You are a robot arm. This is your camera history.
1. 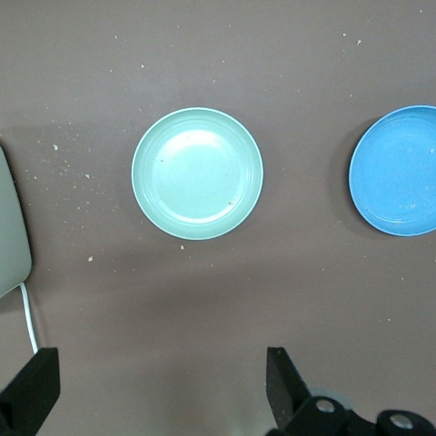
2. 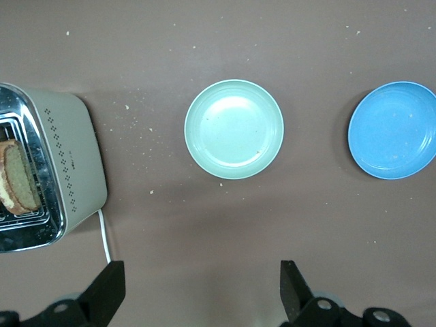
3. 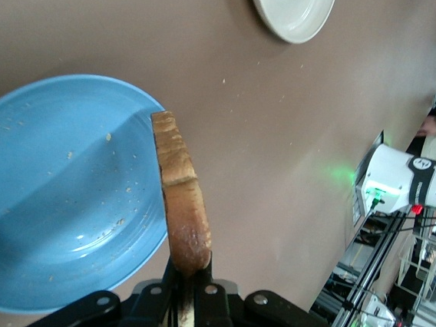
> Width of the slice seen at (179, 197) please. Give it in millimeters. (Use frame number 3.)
16
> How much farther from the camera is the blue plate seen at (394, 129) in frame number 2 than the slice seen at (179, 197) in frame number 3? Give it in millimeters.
420
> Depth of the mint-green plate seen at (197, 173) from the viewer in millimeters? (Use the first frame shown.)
546
